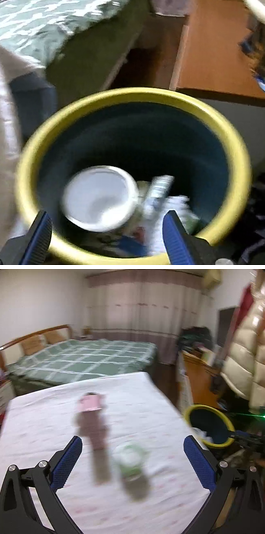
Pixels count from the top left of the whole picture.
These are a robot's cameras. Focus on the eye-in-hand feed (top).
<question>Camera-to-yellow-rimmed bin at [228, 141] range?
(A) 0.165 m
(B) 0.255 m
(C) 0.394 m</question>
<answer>(B)</answer>
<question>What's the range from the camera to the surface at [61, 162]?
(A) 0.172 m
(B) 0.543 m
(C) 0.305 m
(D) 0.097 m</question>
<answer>(C)</answer>
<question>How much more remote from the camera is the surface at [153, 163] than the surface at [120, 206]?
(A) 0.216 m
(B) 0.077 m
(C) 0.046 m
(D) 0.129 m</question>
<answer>(B)</answer>
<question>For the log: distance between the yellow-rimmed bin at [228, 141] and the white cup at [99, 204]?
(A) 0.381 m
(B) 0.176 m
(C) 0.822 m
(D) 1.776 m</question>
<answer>(B)</answer>
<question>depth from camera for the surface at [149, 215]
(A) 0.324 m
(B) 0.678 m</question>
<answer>(A)</answer>
